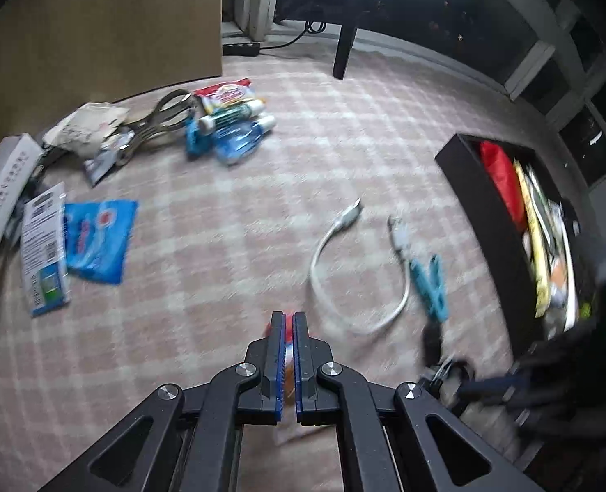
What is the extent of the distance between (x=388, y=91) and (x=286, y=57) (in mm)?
141

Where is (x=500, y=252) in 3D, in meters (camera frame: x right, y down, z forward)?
(0.195, 0.006, 0.193)

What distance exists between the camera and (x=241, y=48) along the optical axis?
24.3cm

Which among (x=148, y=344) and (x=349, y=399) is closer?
(x=349, y=399)

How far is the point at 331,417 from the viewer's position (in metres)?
0.07

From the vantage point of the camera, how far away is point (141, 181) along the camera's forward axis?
6.43 inches

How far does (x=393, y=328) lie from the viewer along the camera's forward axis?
165 mm

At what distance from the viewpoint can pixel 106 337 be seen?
0.396 ft

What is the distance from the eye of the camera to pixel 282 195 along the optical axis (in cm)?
18.3

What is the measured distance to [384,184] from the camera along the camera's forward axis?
0.21 metres

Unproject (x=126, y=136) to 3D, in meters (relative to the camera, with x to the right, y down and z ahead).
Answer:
(-0.148, -0.093, 0.160)

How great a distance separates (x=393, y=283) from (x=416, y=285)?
2.2 cm

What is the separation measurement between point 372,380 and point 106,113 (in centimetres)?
31.4

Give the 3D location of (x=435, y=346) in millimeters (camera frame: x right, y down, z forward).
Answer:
(100, 75, 160)

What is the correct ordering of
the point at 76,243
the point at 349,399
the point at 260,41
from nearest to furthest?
the point at 349,399 → the point at 76,243 → the point at 260,41

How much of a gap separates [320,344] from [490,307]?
0.20 meters

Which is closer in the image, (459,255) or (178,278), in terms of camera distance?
(178,278)

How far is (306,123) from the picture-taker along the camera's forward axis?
0.710 feet

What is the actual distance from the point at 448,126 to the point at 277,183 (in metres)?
0.27

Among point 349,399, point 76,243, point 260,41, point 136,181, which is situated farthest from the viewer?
point 260,41

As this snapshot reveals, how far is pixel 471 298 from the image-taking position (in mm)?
189

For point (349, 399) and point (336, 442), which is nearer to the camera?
point (349, 399)

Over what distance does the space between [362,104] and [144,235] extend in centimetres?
25.4
